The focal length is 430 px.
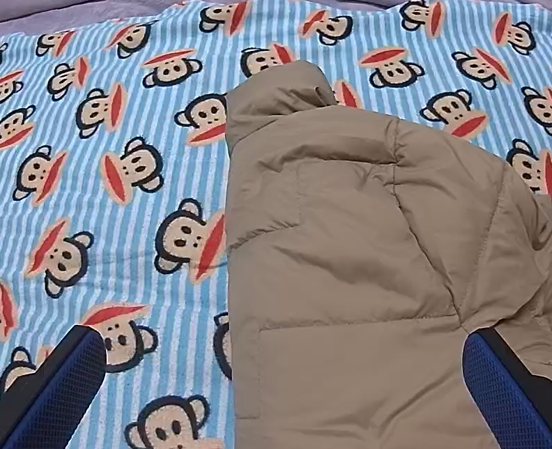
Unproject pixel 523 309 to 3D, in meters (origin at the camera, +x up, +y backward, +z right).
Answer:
(-0.063, -0.270, 0.177)

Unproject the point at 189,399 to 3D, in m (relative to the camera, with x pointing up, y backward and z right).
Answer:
(-0.147, -0.337, -0.072)

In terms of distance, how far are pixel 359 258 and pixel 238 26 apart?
0.423 metres

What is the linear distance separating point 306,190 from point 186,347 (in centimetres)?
17.3

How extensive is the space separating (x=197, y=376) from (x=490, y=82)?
0.486 m

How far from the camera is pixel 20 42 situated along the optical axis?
579 millimetres

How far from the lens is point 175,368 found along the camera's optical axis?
1.149 feet

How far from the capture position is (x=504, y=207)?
0.276 meters

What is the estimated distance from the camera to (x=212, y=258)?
405mm

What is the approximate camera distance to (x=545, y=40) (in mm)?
519

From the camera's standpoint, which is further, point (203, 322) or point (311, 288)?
point (203, 322)

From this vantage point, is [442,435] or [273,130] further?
[273,130]

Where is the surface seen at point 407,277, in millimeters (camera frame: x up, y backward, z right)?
(-34, -265, 83)

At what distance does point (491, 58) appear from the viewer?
51.3 cm

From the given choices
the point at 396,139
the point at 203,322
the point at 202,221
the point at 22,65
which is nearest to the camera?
the point at 396,139

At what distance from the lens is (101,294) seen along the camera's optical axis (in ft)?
1.302

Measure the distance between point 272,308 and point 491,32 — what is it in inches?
21.06

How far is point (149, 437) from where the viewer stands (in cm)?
31.8

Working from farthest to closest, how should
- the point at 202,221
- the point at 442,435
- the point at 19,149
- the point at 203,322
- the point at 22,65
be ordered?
the point at 22,65, the point at 19,149, the point at 202,221, the point at 203,322, the point at 442,435

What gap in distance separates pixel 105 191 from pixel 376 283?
310 mm

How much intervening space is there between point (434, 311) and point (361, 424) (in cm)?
8.4

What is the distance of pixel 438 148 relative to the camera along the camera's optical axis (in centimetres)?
29.4

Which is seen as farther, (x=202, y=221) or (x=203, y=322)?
(x=202, y=221)
